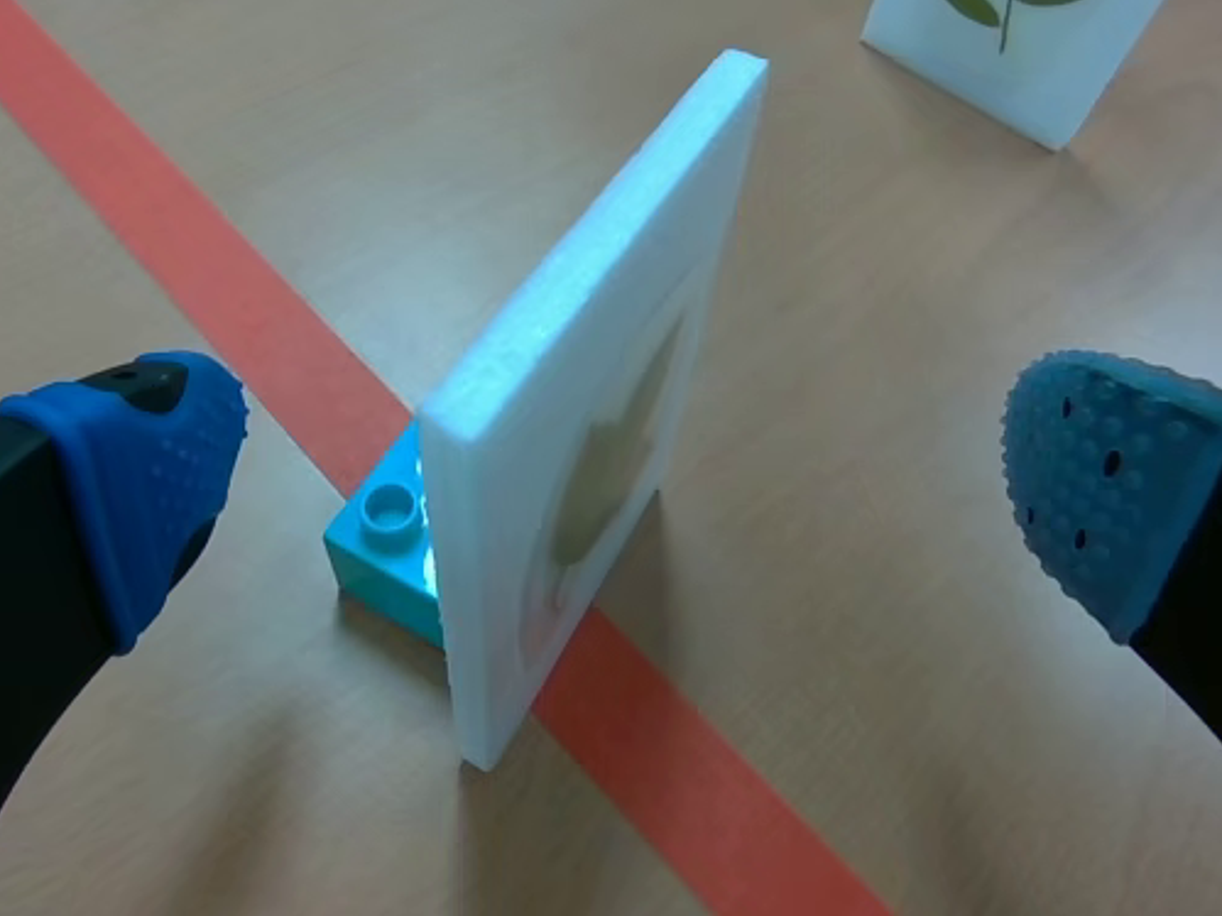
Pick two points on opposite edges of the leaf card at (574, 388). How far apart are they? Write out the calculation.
True size: about 6.9 cm
Endpoints: (441, 617), (765, 64)
Apparent size = sqrt((765 - 441)^2 + (617 - 64)^2) = 641 px
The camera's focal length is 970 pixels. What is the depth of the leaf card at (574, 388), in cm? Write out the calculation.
Depth = focal length * true size / apparent size = 970 * 6.9 / 641 = 10.4 cm
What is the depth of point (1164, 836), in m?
0.148
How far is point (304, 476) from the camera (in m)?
0.168
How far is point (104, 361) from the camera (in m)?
0.176
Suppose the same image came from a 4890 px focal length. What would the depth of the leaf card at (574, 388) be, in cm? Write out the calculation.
Depth = focal length * true size / apparent size = 4890 * 6.9 / 641 = 52.6 cm
